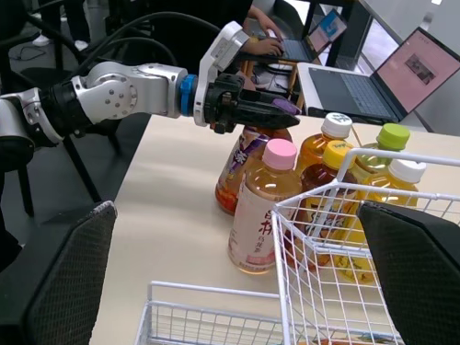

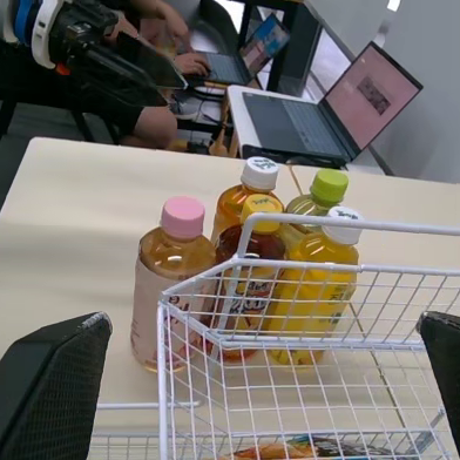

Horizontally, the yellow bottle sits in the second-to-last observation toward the right.
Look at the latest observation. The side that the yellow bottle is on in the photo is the right.
